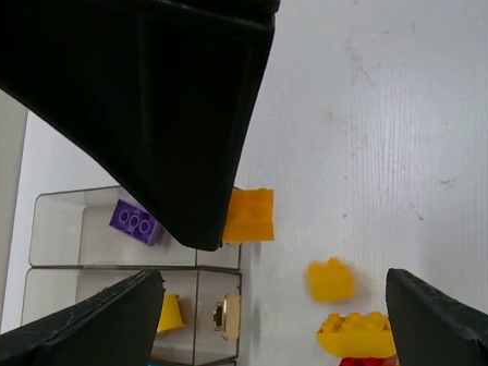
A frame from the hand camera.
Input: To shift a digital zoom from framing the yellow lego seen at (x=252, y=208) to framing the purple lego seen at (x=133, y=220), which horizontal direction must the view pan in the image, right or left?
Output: Left.
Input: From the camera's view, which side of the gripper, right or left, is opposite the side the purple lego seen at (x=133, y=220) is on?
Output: Right.
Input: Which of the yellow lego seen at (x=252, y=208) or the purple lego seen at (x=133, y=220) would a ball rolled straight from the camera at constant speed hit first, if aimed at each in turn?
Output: The yellow lego.
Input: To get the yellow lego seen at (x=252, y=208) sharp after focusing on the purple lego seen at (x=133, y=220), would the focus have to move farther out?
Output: No.
